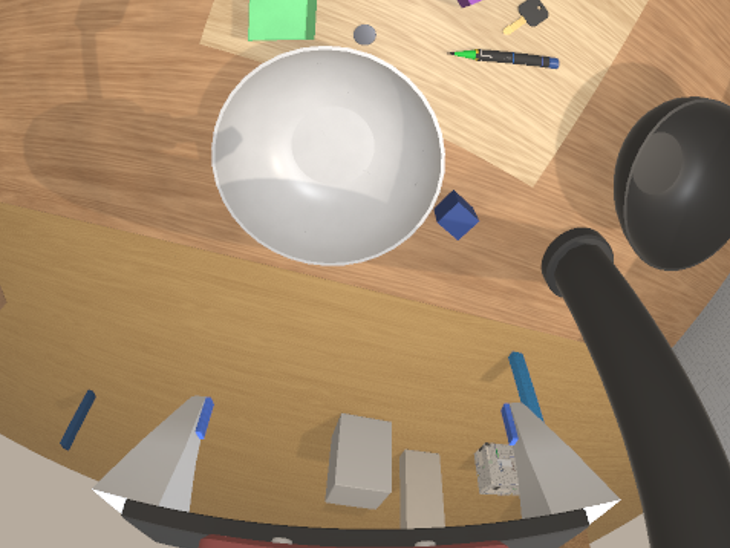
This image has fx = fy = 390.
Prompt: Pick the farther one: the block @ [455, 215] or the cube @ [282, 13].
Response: The block.

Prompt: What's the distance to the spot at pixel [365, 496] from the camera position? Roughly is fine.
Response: 1.74 m.

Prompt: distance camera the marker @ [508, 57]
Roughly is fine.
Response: 0.29 m.

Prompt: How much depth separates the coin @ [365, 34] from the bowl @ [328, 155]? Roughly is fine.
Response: 0.07 m.

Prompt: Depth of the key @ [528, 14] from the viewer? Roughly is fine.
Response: 0.27 m.

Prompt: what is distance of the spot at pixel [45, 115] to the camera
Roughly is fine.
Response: 0.33 m.

